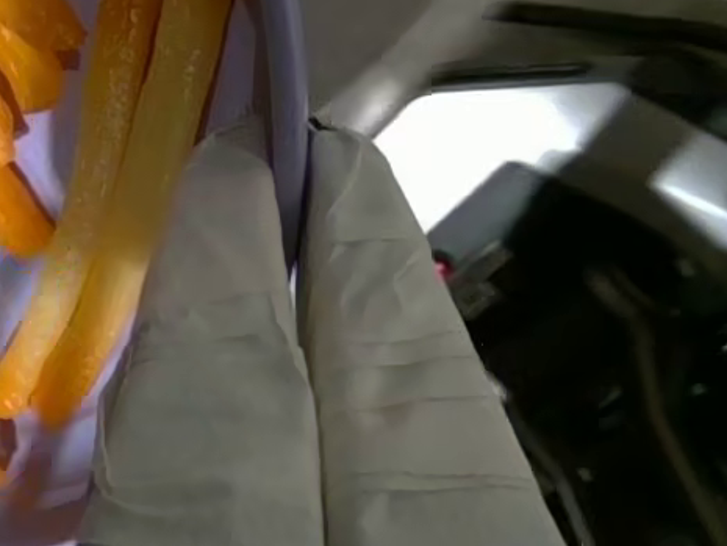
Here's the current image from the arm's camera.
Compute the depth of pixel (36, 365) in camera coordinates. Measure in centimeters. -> Around 15.4 cm.
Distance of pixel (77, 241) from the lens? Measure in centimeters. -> Around 14.3 cm.
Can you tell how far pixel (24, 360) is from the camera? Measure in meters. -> Around 0.155 m.
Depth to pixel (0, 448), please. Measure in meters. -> Around 0.171 m.
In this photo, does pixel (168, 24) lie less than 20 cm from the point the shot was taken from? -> Yep.
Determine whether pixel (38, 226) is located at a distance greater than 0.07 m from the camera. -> Yep.
